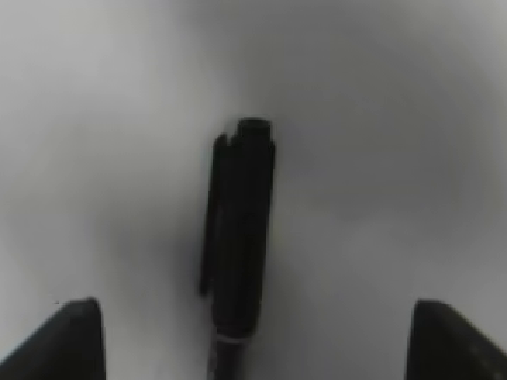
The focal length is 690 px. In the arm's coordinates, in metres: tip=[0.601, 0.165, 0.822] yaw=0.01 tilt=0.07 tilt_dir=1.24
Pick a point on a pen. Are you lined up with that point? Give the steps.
Pen: at (234, 244)
Where the gripper would land: (247, 262)
Offset right in the image: about -0.003 m
Offset up in the image: about 0.005 m
Image right, in the arm's axes = (cos(yaw), sin(yaw)) = (cos(0.01), sin(0.01)) = (1.000, 0.010)
Image up, in the arm's axes = (-sin(yaw), cos(yaw)) = (-0.010, 1.000)
Move = offset right * image right + offset up * image up = -0.003 * (1.000, 0.010) + 0.005 * (-0.010, 1.000) = (-0.003, 0.005) m
Goal = tip + move = (0.601, 0.165) + (-0.003, 0.005) = (0.598, 0.170) m
Length of the move = sqrt((-0.003)^2 + 0.005^2) = 0.006 m
Lined up (within 0.02 m)? 0.006 < 0.02, so yes
